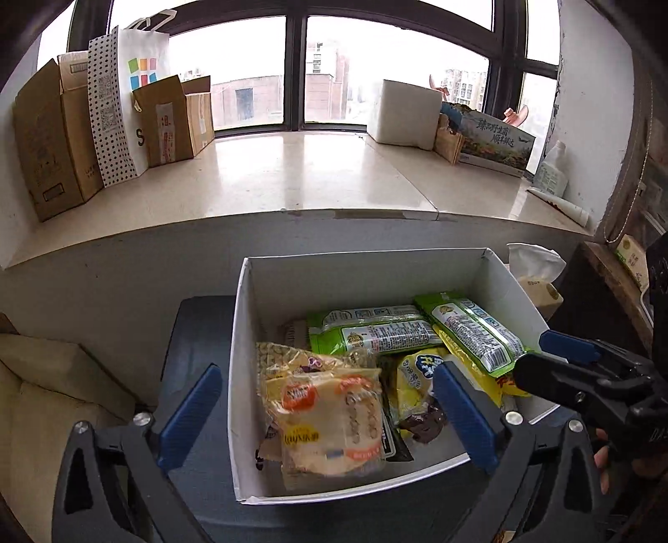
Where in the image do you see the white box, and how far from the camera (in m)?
(363, 272), 0.268 m

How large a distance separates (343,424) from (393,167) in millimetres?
440

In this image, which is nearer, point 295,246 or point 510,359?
point 510,359

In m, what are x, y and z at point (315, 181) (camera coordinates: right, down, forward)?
(-0.021, -0.160, 0.357)

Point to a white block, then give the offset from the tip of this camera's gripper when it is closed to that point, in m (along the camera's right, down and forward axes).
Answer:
(405, 113), offset (0.190, -0.476, 0.382)

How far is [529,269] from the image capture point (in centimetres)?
28.0

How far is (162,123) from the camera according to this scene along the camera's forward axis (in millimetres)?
393

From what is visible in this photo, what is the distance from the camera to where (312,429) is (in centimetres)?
16.3

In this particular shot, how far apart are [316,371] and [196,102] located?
0.643 metres

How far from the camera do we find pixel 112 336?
0.387m

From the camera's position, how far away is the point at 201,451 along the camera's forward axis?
203 mm

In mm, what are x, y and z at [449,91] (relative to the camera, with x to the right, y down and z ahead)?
(420, -692, 624)

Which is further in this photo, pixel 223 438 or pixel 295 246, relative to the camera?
pixel 295 246

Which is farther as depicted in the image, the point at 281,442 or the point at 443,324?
the point at 443,324

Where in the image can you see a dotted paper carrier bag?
[125, 105]

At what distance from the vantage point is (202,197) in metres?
0.314

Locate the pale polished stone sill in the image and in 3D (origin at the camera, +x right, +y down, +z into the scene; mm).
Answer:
(292, 175), at (-58, -178, 371)

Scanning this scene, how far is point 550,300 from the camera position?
27.7 cm

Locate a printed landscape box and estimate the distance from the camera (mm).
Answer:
(493, 139), 499 mm

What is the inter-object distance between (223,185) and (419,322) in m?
0.333

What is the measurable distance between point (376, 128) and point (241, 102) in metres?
0.426

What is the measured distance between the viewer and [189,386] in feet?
0.277
